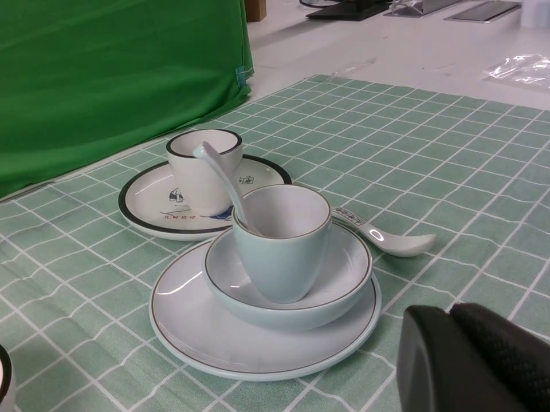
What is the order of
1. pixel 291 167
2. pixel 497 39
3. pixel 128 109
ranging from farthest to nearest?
1. pixel 497 39
2. pixel 128 109
3. pixel 291 167

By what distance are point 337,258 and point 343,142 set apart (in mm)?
313

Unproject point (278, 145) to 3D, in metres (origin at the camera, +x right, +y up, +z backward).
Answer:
(0.004, 0.084, -0.718)

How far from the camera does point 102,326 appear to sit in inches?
15.95

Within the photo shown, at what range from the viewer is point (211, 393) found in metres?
0.347

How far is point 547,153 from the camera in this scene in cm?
65.8

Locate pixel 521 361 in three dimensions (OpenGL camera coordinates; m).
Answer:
(0.043, -0.027, -0.094)

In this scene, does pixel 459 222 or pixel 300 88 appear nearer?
pixel 459 222

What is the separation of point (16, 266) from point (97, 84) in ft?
0.968

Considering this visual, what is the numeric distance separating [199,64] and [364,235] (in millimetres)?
447

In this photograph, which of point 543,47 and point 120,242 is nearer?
point 120,242

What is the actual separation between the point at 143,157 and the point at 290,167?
20.7cm

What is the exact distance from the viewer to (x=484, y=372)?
9.2 centimetres

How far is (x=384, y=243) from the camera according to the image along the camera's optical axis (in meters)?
0.482

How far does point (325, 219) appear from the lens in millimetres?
370

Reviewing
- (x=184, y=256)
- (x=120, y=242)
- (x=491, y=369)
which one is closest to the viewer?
(x=491, y=369)

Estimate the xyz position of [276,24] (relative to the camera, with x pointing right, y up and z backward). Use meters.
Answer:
(0.003, 0.508, -1.460)

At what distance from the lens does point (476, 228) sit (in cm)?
51.6

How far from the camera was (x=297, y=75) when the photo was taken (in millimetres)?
1013

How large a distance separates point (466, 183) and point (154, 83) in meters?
0.447

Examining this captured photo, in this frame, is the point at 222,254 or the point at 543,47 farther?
the point at 543,47

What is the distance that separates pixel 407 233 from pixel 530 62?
65.6cm

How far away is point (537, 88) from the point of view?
0.865 metres
